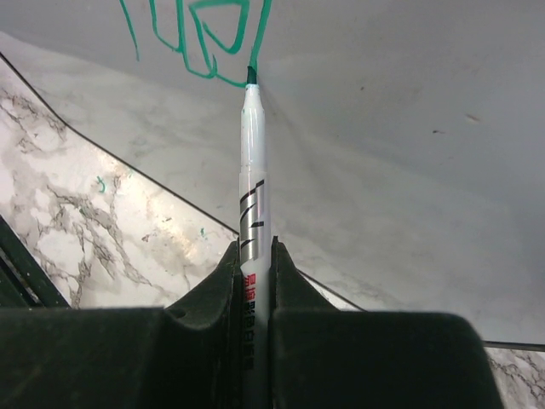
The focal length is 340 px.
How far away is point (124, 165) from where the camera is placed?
13.94 inches

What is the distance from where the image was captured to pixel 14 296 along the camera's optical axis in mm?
356

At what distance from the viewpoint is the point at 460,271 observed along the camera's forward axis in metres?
0.309

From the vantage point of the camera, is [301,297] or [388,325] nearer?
[388,325]

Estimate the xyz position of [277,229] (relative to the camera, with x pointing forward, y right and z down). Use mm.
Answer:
(333, 2, 23)

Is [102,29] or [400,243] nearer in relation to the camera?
[400,243]

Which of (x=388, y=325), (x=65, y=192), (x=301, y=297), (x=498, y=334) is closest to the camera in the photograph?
(x=388, y=325)

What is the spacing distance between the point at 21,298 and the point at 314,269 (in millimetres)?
315

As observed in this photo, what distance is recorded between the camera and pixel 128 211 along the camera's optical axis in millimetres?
350

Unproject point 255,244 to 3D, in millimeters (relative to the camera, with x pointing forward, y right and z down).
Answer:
(106, -6, 12)

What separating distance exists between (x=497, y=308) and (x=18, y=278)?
1.608 ft

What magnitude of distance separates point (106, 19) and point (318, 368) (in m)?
0.448

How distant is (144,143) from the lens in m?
0.353

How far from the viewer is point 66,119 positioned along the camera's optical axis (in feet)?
1.193

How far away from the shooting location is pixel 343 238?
0.326 m

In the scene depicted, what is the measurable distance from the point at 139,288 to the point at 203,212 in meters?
0.103

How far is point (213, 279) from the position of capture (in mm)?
99
